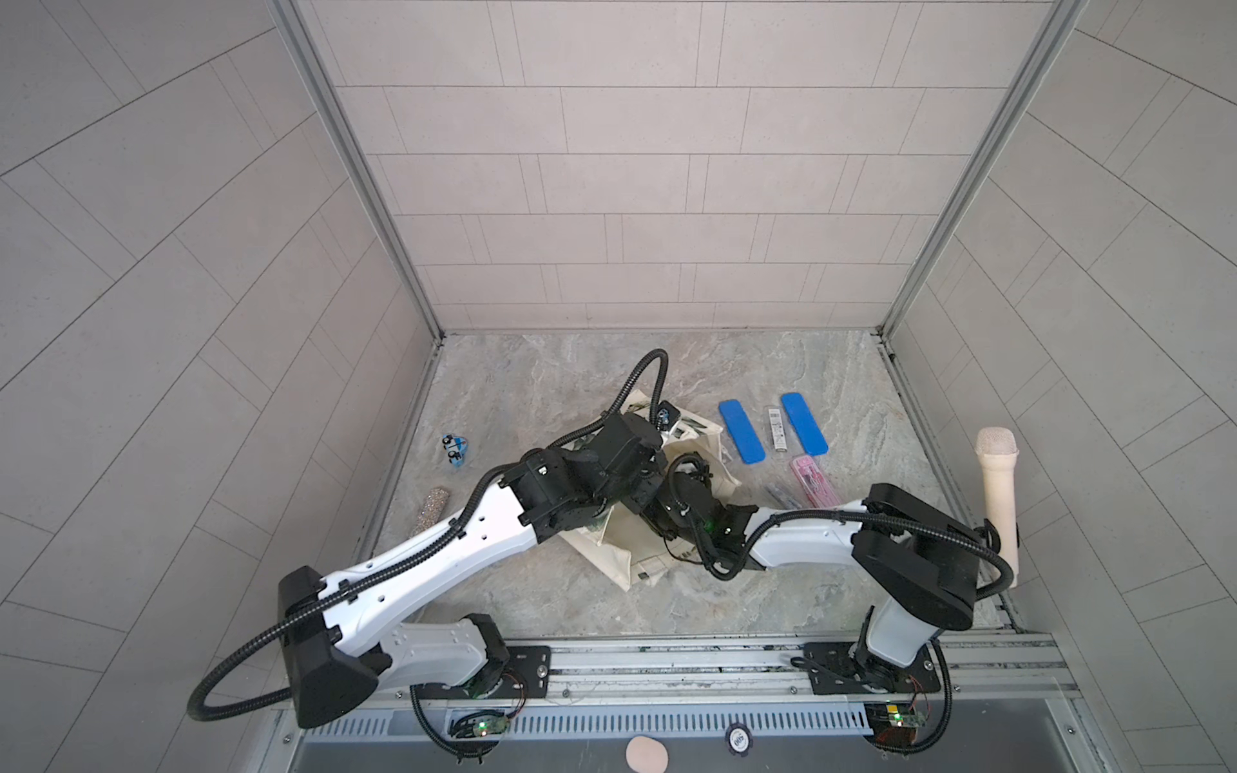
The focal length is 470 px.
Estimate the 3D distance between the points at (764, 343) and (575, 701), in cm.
84.5
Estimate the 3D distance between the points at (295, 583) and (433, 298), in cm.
86.4
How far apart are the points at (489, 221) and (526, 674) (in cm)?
84.3
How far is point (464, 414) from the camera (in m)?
1.042
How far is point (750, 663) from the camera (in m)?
0.746
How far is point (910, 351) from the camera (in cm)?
114.9
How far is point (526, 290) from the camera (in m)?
1.147
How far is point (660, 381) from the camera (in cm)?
58.6
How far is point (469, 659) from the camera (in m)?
0.605
